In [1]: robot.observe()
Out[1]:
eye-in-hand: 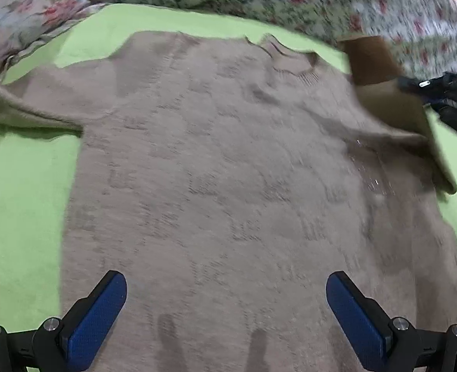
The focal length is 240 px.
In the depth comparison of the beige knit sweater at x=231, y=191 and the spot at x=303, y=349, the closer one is the spot at x=303, y=349.
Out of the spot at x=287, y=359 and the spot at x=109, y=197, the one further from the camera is the spot at x=109, y=197.
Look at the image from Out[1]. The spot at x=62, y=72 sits 26.0 cm from the camera.
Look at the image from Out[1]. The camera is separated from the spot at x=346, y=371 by 13.9 cm.
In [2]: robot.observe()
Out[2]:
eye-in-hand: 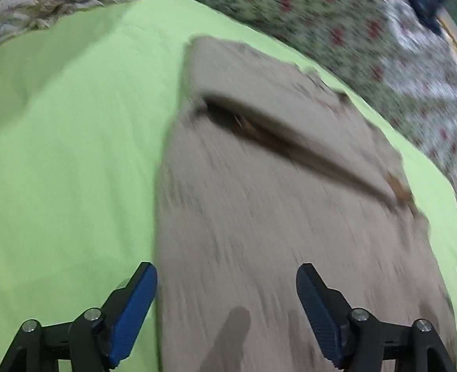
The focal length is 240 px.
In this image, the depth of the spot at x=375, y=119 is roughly 54.0 cm.
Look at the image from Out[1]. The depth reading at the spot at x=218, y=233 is 19.1 cm.
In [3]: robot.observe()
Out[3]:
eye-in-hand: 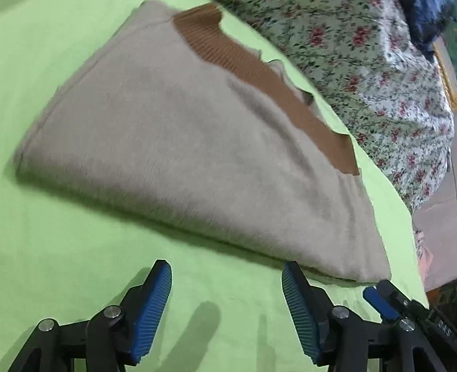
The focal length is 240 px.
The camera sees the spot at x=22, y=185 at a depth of 9.6 cm.
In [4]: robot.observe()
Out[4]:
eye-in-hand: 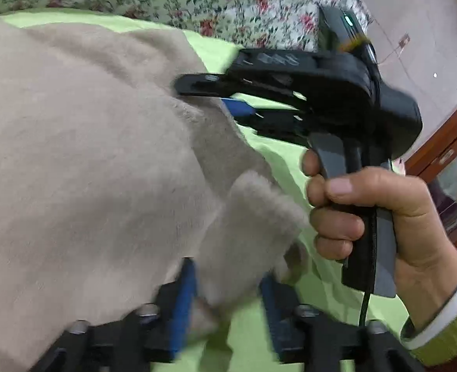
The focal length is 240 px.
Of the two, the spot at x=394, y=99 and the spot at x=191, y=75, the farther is the spot at x=191, y=75.
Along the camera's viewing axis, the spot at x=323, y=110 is 14.4 cm out.
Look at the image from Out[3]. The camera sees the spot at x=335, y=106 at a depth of 55.6 cm.
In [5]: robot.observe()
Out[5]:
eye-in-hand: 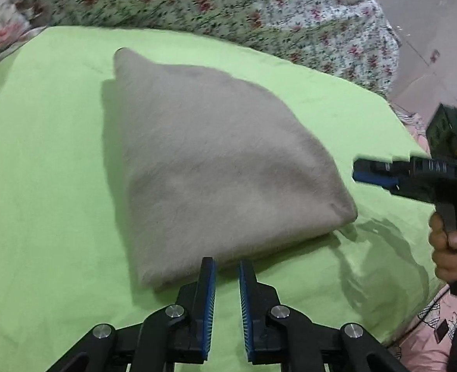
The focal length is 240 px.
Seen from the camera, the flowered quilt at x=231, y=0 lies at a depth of 48.9 cm.
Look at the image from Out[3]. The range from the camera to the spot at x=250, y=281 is 16.9 cm.
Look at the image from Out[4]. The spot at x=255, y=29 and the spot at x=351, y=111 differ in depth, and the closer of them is the spot at x=351, y=111.
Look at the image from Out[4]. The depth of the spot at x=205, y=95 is 17.3 cm.
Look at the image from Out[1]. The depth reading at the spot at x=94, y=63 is 28.4 cm.
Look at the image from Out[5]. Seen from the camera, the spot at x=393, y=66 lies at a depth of 80.3 cm.
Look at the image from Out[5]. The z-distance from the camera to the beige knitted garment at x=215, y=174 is 20.7 cm.
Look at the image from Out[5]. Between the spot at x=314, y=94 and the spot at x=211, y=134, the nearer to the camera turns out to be the spot at x=211, y=134.
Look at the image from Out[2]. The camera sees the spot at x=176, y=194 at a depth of 17.9 cm.
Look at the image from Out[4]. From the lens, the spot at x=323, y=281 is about 20.2 cm away.
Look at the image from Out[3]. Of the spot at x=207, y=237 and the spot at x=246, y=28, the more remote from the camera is the spot at x=246, y=28.
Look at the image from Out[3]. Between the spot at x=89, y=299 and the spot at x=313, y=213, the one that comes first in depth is the spot at x=89, y=299.
